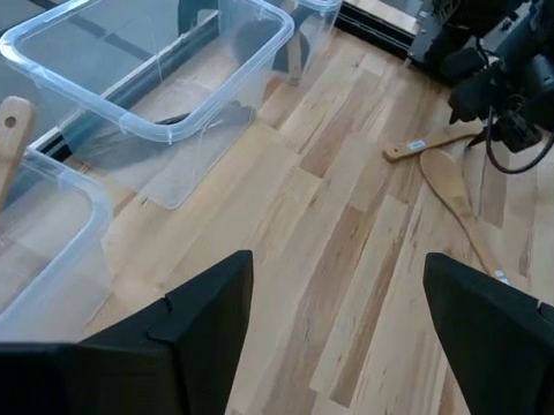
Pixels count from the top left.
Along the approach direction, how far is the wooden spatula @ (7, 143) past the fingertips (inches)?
6.2 inches
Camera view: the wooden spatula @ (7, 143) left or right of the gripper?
left
